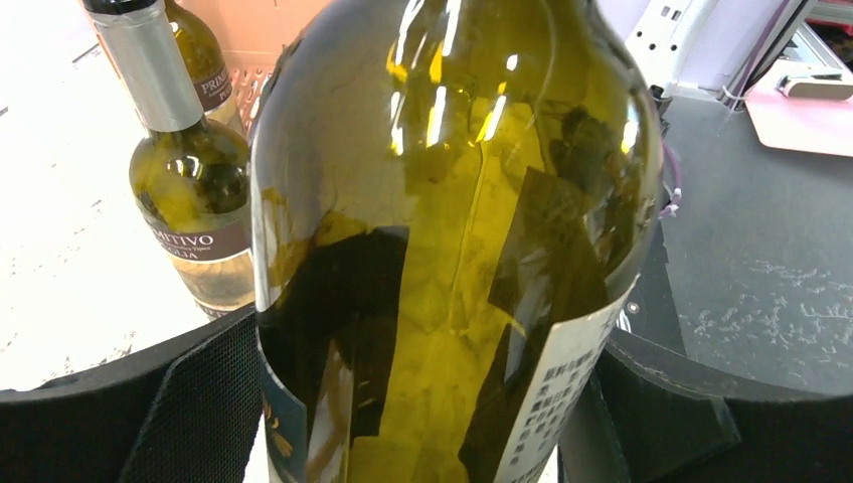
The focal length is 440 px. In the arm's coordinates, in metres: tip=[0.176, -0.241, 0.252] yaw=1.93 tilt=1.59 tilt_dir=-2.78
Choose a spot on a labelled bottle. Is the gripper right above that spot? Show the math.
Labelled bottle: pixel (199, 47)
Spot straight below the gripper: (402, 478)
Error right in the picture ≈ -0.169 m
Error up in the picture ≈ 0.253 m
Picture right, in the arm's axes = (cos(yaw), sin(yaw)) = (cos(1.93), sin(1.93)) = (-0.352, 0.936)
Picture up, in the arm's axes = (-sin(yaw), cos(yaw)) = (-0.936, -0.352)
Move = error right × picture right + error up × picture up = -0.169 × (-0.352, 0.936) + 0.253 × (-0.936, -0.352) = (-0.177, -0.247) m
Target = tip + move = (0.176, -0.241) + (-0.177, -0.247) = (-0.001, -0.488) m
Distance to move = √((-0.177)² + (-0.247)²) = 0.304 m
Lined up (within 0.02 m)? 0.304 ≥ 0.02, so no
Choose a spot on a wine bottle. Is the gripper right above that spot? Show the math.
Wine bottle: pixel (190, 156)
Spot straight below the gripper: (402, 478)
Error right in the picture ≈ -0.119 m
Error up in the picture ≈ 0.104 m
Picture right, in the arm's axes = (cos(yaw), sin(yaw)) = (cos(1.93), sin(1.93)) = (-0.352, 0.936)
Picture up, in the arm's axes = (-sin(yaw), cos(yaw)) = (-0.936, -0.352)
Move = error right × picture right + error up × picture up = -0.119 × (-0.352, 0.936) + 0.104 × (-0.936, -0.352) = (-0.055, -0.148) m
Target = tip + move = (0.176, -0.241) + (-0.055, -0.148) = (0.121, -0.389) m
Distance to move = √((-0.055)² + (-0.148)²) = 0.158 m
Lined up (within 0.02 m)? 0.158 ≥ 0.02, so no
